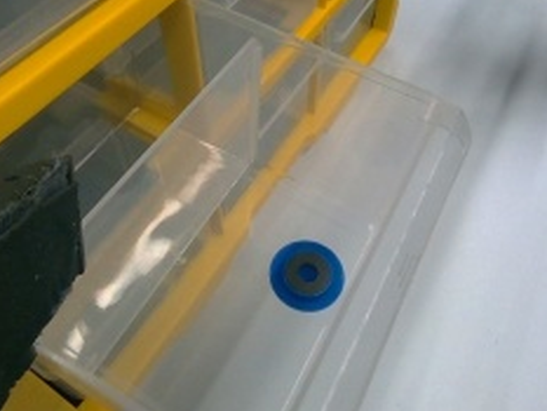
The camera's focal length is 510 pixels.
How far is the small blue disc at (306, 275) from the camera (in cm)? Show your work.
Real size: about 2.8 cm
Opposite edges: (271, 275), (343, 275)
Size in pixels = 343 - 271 = 72 px
Depth = focal length * real size / size in pixels = 510 * 2.8 / 72 = 19.8 cm
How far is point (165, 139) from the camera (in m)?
0.150
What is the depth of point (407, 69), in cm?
46.1
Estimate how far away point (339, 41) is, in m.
0.337
